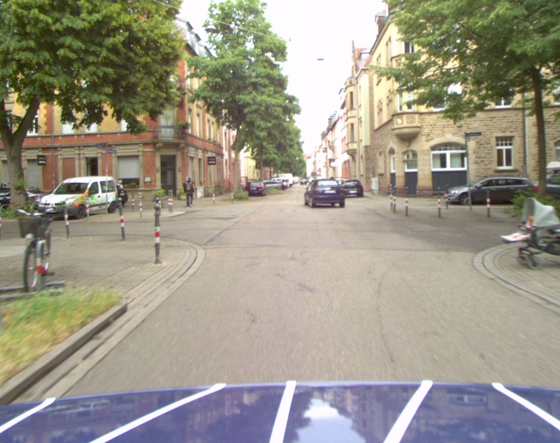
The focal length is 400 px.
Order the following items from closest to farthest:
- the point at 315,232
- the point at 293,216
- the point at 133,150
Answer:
the point at 315,232
the point at 293,216
the point at 133,150

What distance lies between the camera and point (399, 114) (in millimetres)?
24698

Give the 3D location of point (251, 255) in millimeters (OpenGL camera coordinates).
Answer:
(-580, -683, -8388)

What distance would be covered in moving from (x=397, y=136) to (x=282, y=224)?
14764mm

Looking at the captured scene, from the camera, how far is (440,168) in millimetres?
25129

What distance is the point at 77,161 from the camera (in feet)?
97.7

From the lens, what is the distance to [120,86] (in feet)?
51.2

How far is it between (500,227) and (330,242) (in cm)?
584

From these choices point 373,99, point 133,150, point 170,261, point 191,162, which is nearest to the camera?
point 170,261

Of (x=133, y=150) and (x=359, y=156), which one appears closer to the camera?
(x=133, y=150)

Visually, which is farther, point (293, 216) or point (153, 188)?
point (153, 188)

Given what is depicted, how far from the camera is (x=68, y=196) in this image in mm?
16925

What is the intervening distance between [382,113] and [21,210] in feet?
80.4

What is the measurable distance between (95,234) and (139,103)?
6528 millimetres

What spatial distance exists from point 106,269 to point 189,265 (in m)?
1.49

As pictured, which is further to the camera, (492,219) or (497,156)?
(497,156)

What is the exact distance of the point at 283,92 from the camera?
26892 millimetres

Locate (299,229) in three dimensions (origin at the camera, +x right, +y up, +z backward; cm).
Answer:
(61, -21, -1219)

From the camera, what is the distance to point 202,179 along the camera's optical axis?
115 feet

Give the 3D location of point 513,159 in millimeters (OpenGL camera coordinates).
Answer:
(14193, 3742, -23706)

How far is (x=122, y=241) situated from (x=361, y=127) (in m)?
34.7

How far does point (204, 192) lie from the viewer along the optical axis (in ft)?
110

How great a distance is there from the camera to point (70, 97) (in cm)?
2220
